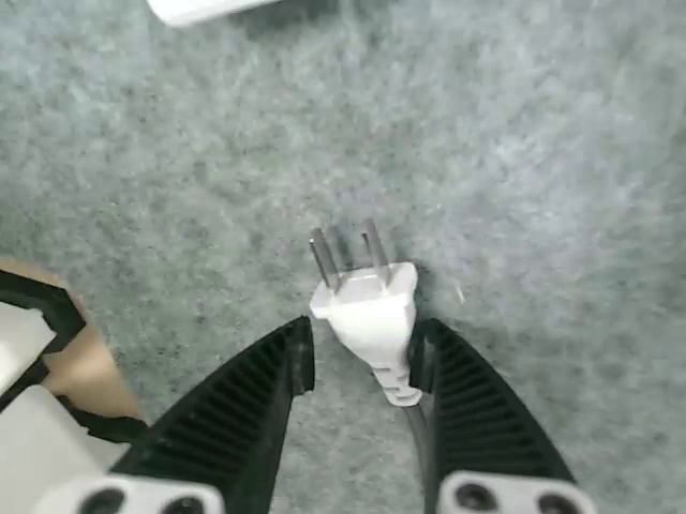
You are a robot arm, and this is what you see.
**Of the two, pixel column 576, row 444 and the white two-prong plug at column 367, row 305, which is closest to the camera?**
The white two-prong plug at column 367, row 305.

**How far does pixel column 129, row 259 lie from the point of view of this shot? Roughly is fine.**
5 inches.

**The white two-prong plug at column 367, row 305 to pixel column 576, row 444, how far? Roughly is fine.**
3 inches.

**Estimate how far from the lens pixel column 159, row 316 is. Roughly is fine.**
5 inches.

